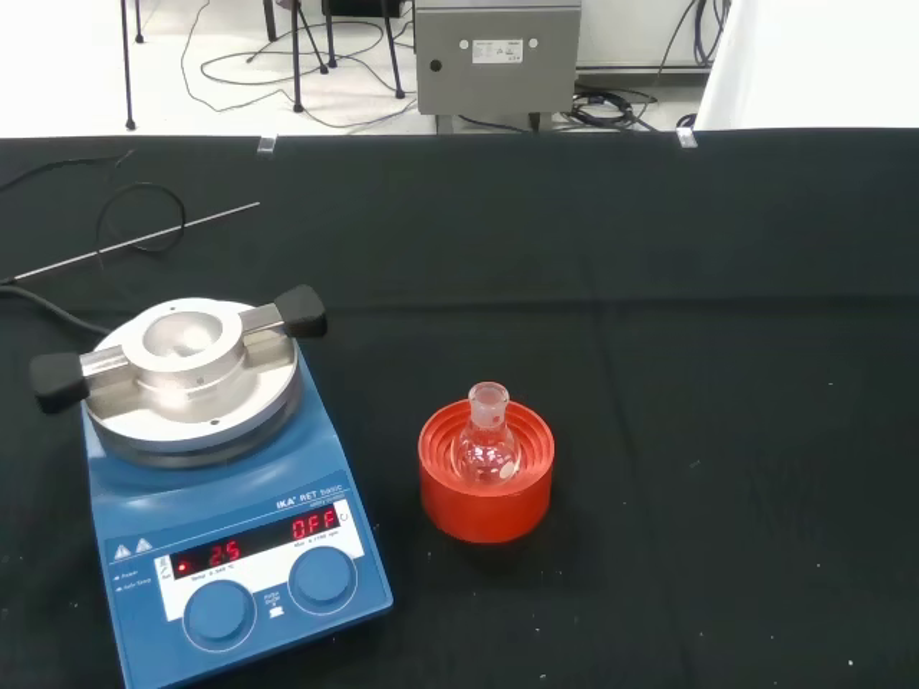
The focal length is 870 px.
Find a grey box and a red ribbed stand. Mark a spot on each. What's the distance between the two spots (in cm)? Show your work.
Grey box: at (470, 72), depth ≈ 240.4 cm
Red ribbed stand: at (477, 513), depth ≈ 58.4 cm
Gap across the image ≈ 86.0 cm
Depth gap = 240.4 − 58.4 = 182.0 cm
Straight-line distance = √(gap across the image² + depth gap²) = √(86.0² + 182.0²) = 201.3 cm
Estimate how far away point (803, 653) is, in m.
0.546
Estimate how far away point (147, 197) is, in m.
0.940
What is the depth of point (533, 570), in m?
0.588
